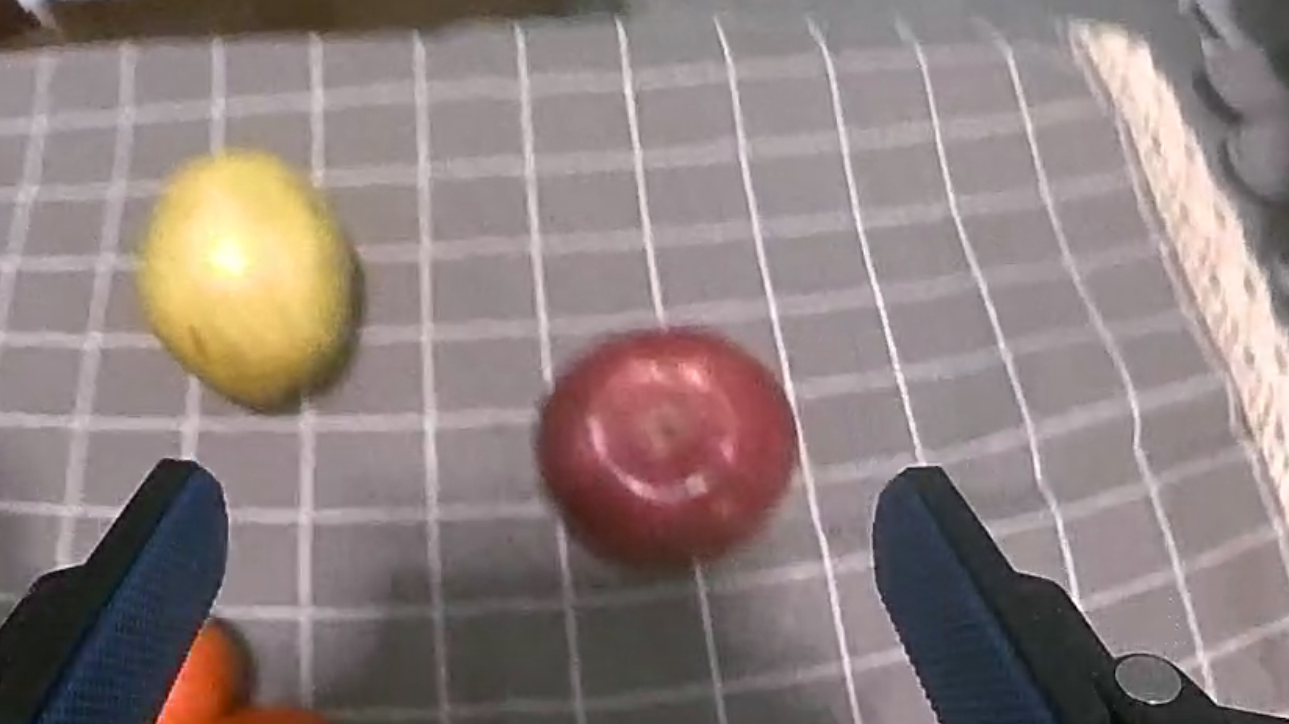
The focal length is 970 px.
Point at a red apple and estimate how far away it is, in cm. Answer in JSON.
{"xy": [665, 446], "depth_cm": 24.7}
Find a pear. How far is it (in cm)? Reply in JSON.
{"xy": [246, 274], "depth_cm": 27.6}
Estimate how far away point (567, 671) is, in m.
0.262
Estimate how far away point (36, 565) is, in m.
0.268
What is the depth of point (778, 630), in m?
0.268
